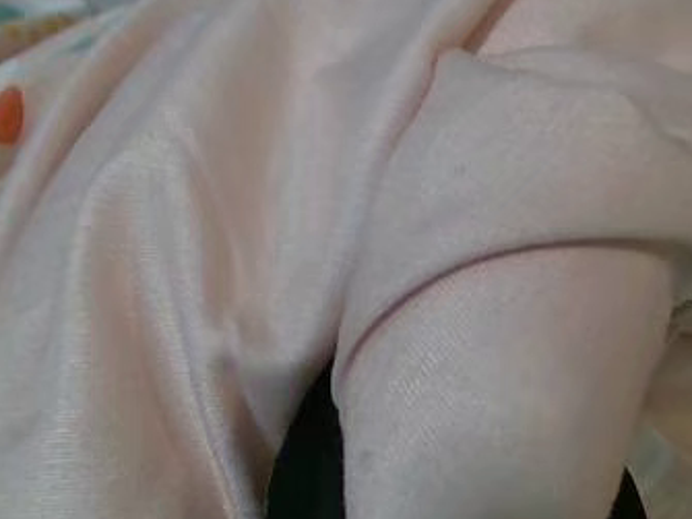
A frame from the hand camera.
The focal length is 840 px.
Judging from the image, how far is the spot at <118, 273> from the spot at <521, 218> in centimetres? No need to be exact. ~5 centimeters
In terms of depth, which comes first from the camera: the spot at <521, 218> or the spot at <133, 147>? The spot at <521, 218>
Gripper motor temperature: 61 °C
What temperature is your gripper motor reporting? 61 °C
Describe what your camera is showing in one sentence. It is a close-up of pale pinkish cloth with a slight sheen, hanging in folds, with dark areas showing at the bottom.
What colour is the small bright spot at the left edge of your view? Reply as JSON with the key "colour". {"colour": "orange"}
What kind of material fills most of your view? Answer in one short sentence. Most of the view is filled with soft, folded fabric.
